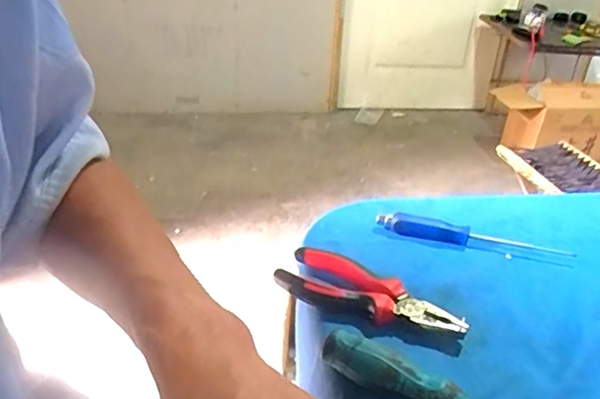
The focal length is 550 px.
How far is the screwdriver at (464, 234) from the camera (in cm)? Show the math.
Edge pixels: (375, 219), (575, 256)
True size across the line of sight ≈ 20.1 cm
Apparent size = √((575 - 375)² + (256 - 219)²) = 203 px
Depth = focal length × true size / apparent size = 550 × 20.1 / 203 = 54.5 cm
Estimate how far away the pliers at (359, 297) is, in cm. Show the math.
Edge pixels: (278, 268), (467, 331)
True size across the line of sight ≈ 16.3 cm
Apparent size = √((467 - 278)² + (331 - 268)²) = 199 px
Depth = focal length × true size / apparent size = 550 × 16.3 / 199 = 45.1 cm
